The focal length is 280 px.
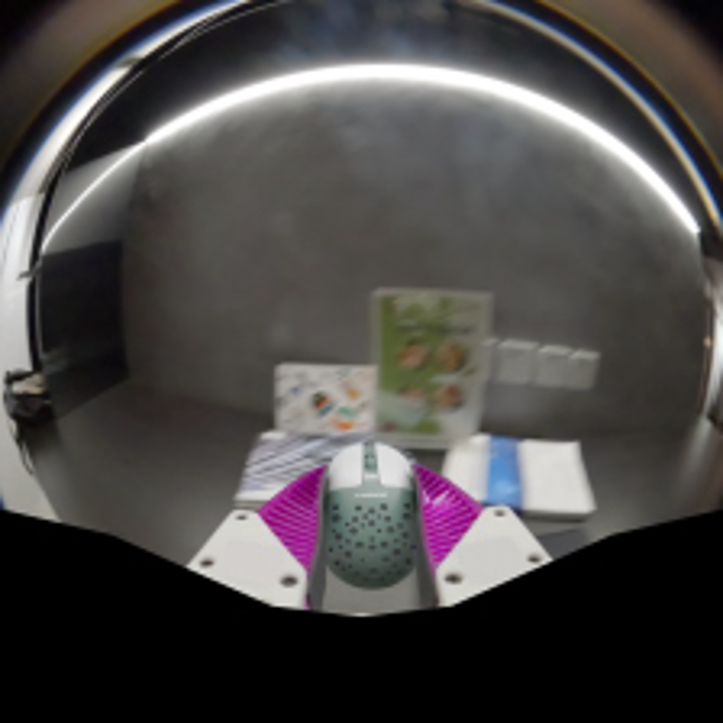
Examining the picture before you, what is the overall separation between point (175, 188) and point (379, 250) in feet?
2.171

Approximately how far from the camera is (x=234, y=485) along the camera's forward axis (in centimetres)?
41.4

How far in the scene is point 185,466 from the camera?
1.421 feet

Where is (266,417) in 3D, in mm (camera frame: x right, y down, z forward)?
(-237, 142, 664)

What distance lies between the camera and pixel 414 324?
50.6 cm

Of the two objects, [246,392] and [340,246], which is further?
[246,392]

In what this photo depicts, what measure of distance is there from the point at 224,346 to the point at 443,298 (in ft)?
1.762

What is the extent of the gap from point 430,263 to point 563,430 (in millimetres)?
540

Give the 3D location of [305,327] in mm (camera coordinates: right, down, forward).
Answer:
(-127, -74, 620)

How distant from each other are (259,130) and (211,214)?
26.5 centimetres

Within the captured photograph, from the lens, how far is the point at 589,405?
0.549 meters

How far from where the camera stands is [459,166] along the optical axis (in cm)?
47.5

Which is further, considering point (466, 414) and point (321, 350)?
point (321, 350)

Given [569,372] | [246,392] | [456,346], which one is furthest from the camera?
[246,392]

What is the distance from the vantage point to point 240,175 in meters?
0.550

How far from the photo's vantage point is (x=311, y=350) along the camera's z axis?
0.631m

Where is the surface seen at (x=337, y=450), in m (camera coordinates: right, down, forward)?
(-0.048, 0.175, 0.533)

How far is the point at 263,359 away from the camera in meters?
0.655

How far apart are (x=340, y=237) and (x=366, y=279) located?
0.108 metres

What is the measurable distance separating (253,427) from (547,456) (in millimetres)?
658

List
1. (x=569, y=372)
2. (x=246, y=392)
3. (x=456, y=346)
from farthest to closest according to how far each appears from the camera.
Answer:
(x=246, y=392) > (x=569, y=372) > (x=456, y=346)

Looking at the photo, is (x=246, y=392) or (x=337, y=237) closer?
(x=337, y=237)

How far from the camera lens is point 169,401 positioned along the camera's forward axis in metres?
0.680
